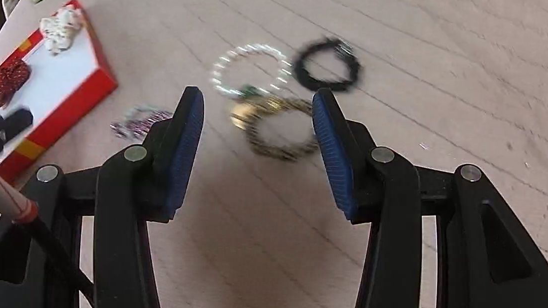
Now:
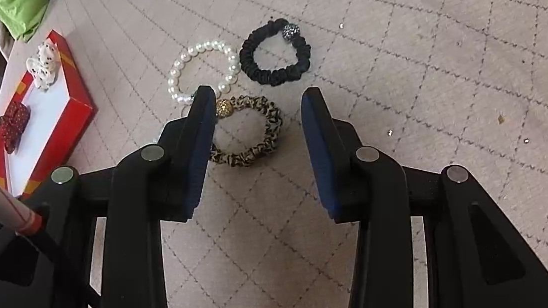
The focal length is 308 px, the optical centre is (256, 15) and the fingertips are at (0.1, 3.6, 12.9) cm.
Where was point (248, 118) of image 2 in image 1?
[295, 118]
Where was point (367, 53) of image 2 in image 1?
[408, 80]
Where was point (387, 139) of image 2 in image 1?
[418, 149]
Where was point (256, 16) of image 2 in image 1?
[310, 32]
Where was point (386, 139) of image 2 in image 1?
[418, 149]
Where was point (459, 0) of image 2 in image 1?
[486, 52]
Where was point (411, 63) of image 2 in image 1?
[444, 94]
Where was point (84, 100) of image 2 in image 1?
[108, 73]
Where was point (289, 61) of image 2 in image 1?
[339, 76]
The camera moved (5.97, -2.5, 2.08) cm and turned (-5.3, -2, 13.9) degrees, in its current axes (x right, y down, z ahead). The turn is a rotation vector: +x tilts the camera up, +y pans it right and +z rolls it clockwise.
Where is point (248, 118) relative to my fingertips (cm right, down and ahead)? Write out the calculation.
In image 1: (295, 118)
Lens distortion: small
With the camera's turn undone = (295, 118) rotated by (5.3, 2, -13.9) degrees = (325, 75)
Parallax in x = 325 - 248 = 77 px
Pixels from centre = 325 - 256 = 69 px
Depth = (focal length × move right - pixels from centre × move ahead) / parallax = (308 × 5.97 - 69 × 2.08) / 77 = (1838.76 - 143.52) / 77 = 1695.24 / 77 = 22.0 cm
Right of the camera ≈ -0.6 cm
Down from the camera ≈ 7.7 cm
From the fingertips = (right, down, depth) - fingertips = (-0.6, 7.7, 22.0) - (0.1, 3.6, 12.9) = (-0.7, 4.1, 9.1) cm
Between the fingers? no
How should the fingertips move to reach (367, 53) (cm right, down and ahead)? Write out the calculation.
In image 1: (408, 80)
Lens distortion: too large to triangulate
Depth by eye ≈ 19.3 cm
Right of the camera ≈ 7.3 cm
Down from the camera ≈ 2.5 cm
From the fingertips = (right, down, depth) - fingertips = (7.3, 2.5, 19.3) - (0.1, 3.6, 12.9) = (7.2, -1.1, 6.4) cm
Between the fingers? no
